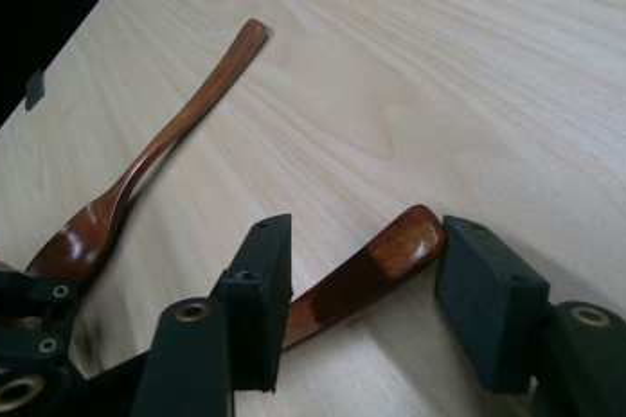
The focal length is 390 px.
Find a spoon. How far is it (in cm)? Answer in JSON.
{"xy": [405, 247], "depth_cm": 9.1}
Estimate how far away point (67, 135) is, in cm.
27.7
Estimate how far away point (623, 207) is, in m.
0.10
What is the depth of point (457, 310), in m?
0.08
